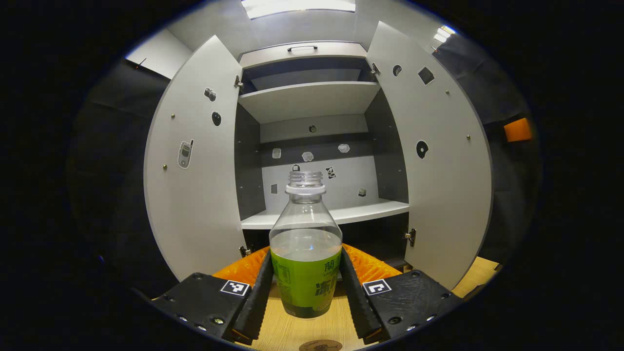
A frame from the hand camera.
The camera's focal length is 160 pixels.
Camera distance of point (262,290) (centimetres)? Maybe 7 centimetres.
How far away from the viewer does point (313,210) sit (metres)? Its depth is about 0.12 metres.
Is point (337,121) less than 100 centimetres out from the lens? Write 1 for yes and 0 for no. 1
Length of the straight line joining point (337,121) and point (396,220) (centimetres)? 49 centimetres or so.
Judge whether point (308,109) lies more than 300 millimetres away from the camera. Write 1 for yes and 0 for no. 1
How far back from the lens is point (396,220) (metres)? Maybe 0.42 metres.
